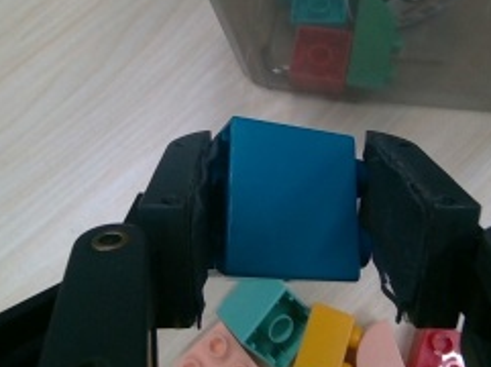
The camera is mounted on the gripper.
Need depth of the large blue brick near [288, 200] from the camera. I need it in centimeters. That's 10 cm.
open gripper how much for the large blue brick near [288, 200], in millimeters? Probably around 29 mm.
